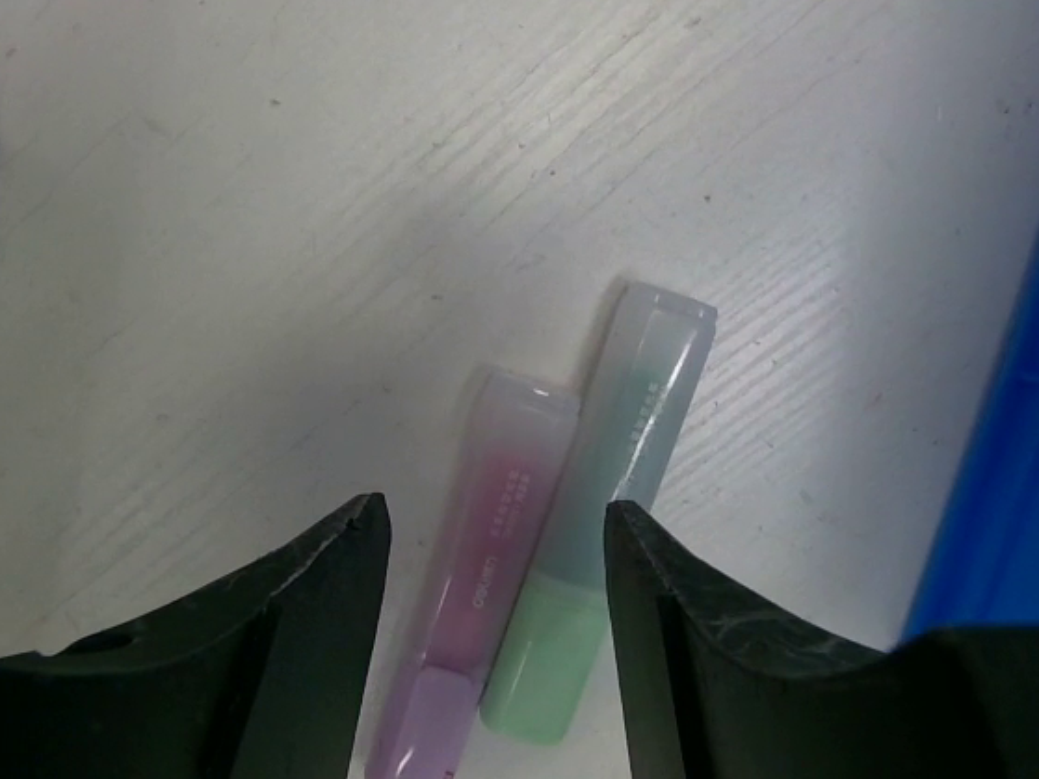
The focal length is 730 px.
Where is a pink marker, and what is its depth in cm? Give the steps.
Position in the image: (523, 421)
Opposite edges: (432, 581), (511, 608)
Span in pixels = √((511 − 432)² + (608 − 581)²) = 83 px
True span ≈ 2.0 cm
Depth = focal length × true span ÷ span in pixels = 730 × 2.0 ÷ 83 = 17.6 cm
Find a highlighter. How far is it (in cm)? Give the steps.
Position in the image: (658, 341)
Opposite edges: (516, 739), (675, 294)
Span in pixels = √((675 − 516)² + (739 − 294)²) = 473 px
True span ≈ 11.6 cm
Depth = focal length × true span ÷ span in pixels = 730 × 11.6 ÷ 473 = 17.9 cm
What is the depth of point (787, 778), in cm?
5.3
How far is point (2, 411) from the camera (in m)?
0.17
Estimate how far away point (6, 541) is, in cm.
17.7
